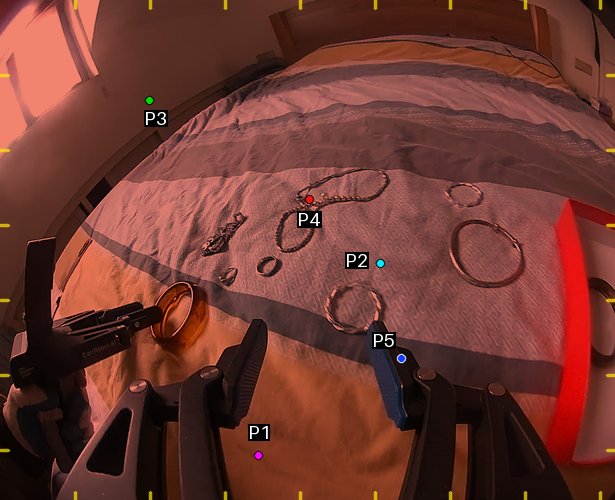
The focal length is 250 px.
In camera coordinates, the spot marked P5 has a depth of 3.3 inches.
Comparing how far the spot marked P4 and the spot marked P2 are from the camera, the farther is the spot marked P4.
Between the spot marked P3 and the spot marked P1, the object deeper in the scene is the spot marked P3.
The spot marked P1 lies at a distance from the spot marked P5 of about 4.5 inches.
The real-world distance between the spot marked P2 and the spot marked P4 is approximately 4.5 inches.
